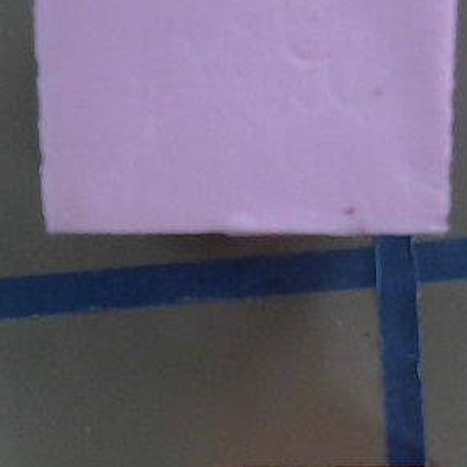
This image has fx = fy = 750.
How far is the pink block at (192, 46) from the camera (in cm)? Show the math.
Physical span ≈ 6.2 cm
Endpoints: (38, 46), (453, 46)
Span in the image = 453 - 38 = 415 px
Distance from the camera = focal length * physical span / span in the image = 750 * 6.2 / 415 = 11.2 cm
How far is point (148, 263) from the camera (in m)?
0.175
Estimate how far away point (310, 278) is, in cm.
17.7
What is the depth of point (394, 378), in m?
0.181
